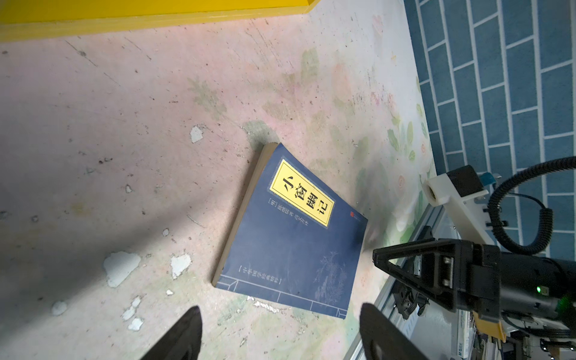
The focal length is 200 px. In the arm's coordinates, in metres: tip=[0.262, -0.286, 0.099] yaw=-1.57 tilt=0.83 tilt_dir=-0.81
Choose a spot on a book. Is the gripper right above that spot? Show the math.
Book: at (291, 255)
Going straight down, the gripper lands at: (208, 270)
Error right in the image ≈ 0.078 m
Error up in the image ≈ 0.002 m
Image right, in the arm's axes = (cos(yaw), sin(yaw)) = (cos(-1.57), sin(-1.57)) = (0.001, -1.000)
Image up, in the arm's axes = (-sin(yaw), cos(yaw)) = (1.000, 0.001)
Move = error right · image right + error up · image up = 0.078 · (0.001, -1.000) + 0.002 · (1.000, 0.001) = (0.002, -0.078) m
Goal = tip + move = (0.262, -0.286) + (0.002, -0.078) = (0.264, -0.364) m
Distance to move = √(0.002² + (-0.078)²) = 0.078 m
Lined up (within 0.02 m)? 0.078 ≥ 0.02, so no
